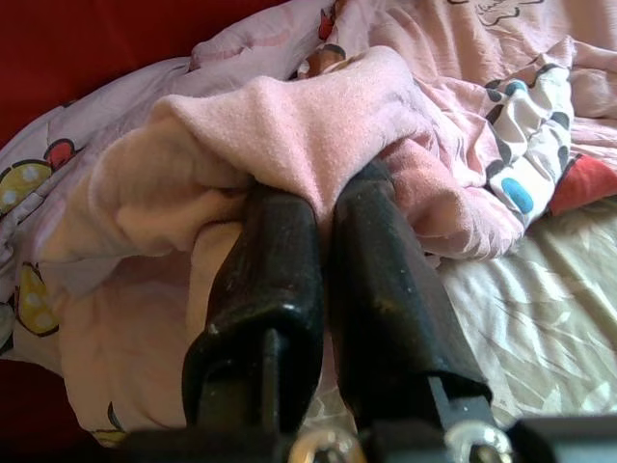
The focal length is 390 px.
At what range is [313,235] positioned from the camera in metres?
0.063

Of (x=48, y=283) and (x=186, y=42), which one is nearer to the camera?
(x=48, y=283)

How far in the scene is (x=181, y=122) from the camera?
0.289 feet

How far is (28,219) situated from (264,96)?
39.9 centimetres

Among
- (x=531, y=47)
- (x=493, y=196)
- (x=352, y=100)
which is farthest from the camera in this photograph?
(x=531, y=47)

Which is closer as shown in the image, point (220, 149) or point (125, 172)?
point (220, 149)

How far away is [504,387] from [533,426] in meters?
0.281

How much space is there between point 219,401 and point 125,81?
0.456 metres

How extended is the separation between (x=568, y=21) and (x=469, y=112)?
27.5 cm

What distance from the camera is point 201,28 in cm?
46.2

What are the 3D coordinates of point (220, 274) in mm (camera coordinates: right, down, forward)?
(-15, 8, 66)

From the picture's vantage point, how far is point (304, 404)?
0.079m

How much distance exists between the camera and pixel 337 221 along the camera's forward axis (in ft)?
0.223

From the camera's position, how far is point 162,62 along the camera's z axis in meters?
0.463

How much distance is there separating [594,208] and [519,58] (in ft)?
0.619

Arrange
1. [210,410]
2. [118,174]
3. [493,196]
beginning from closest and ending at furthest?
[210,410] → [118,174] → [493,196]

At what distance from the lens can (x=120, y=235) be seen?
118 millimetres

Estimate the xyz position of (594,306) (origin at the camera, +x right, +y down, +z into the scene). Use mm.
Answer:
(241, 64, 318)

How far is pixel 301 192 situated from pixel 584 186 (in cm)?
35.6

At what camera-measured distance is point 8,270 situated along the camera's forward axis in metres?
0.386

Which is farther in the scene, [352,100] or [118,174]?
[118,174]

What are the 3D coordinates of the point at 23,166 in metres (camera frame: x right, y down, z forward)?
(-0.279, -0.062, 0.380)

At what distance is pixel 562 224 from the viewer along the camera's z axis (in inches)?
13.97
